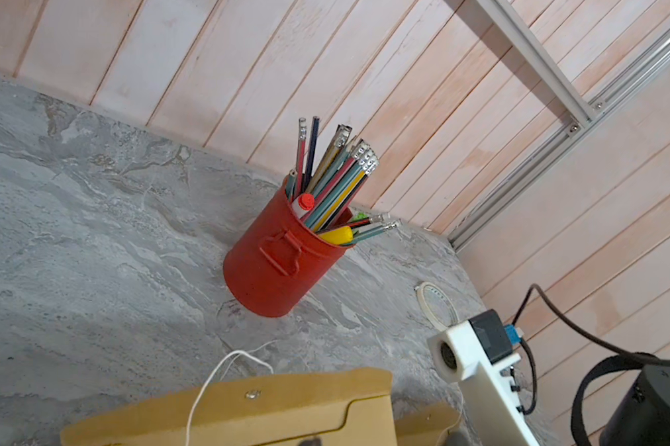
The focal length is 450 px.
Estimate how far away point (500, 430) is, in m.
0.274
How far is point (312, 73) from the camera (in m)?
0.614
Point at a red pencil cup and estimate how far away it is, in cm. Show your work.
Position in the image: (281, 259)
Edges: (245, 231), (309, 290)
Apparent size = sqrt((309 - 245)**2 + (290 - 231)**2) = 87 px
Physical size ~ 8.4 cm
Distance from the camera = focal length * physical size / apparent size = 450 * 8.4 / 87 = 43.4 cm
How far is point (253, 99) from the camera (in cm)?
60.2
